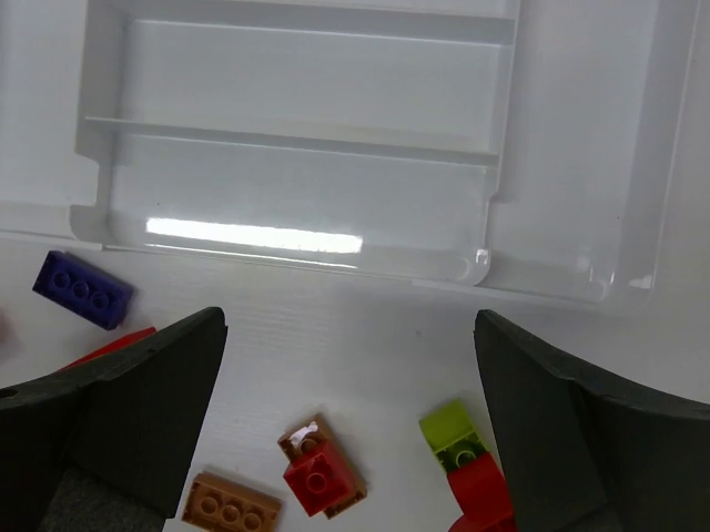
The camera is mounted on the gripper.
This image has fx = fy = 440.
Prompt: Filling the blank in 'the yellow-green lego at (449, 432) is to the ___ of the red lego at (322, 481)', which word makes it false, right or left?
Response: left

Prompt: Taking horizontal pixel position as a number rising toward the right, does the red lego at (322, 481) score higher than the yellow-green lego at (449, 432)?
Response: no

